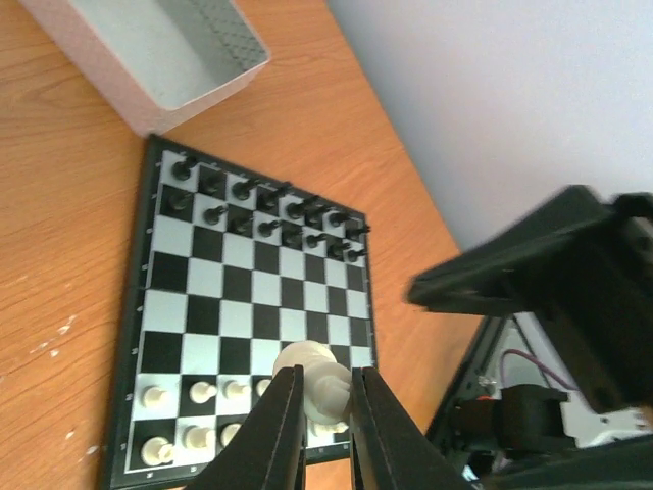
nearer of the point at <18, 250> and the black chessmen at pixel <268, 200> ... point at <18, 250>
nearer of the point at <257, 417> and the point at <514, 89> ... point at <257, 417>
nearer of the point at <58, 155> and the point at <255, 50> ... point at <58, 155>
